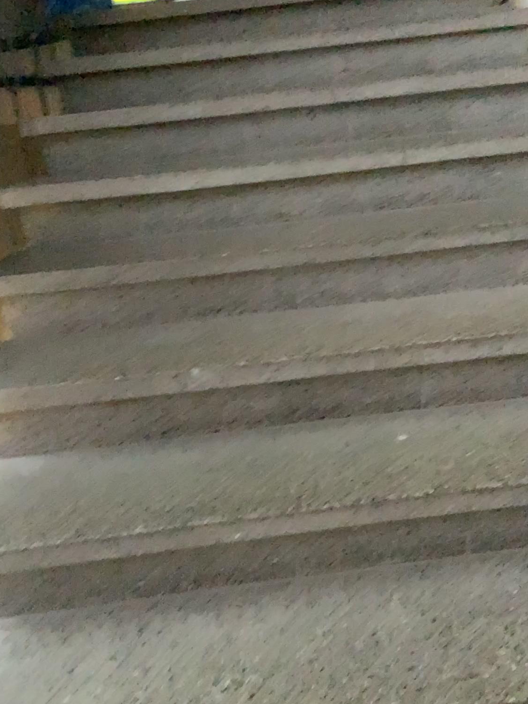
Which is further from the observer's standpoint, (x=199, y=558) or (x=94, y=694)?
(x=199, y=558)

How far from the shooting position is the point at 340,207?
194 centimetres

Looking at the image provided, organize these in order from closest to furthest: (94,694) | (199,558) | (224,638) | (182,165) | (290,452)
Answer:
(94,694) → (224,638) → (199,558) → (290,452) → (182,165)

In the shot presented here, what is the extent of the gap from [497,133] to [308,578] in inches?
54.7

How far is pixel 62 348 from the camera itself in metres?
1.67

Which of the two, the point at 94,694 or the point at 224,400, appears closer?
the point at 94,694

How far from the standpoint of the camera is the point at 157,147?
2.20 m

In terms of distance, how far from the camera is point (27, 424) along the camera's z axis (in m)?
1.52

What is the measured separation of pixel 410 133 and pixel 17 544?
1504mm

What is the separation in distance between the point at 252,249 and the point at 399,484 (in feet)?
2.39

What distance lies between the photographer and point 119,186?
6.51 feet

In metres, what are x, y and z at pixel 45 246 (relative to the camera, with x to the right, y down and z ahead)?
(-0.58, -0.28, 1.98)

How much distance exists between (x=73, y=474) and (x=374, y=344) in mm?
647

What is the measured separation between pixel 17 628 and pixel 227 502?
0.43 m

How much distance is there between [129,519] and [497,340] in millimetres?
819

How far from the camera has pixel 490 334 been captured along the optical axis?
5.03 feet

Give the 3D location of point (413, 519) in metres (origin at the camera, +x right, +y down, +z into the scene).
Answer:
(0.26, 0.29, 1.28)

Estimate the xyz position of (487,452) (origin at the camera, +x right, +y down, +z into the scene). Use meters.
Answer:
(0.41, 0.19, 1.37)

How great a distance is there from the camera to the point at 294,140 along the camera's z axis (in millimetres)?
2121

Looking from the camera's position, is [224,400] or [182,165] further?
[182,165]

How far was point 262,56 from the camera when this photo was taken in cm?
248

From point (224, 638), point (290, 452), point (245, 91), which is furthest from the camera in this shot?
point (245, 91)

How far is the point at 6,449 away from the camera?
153cm
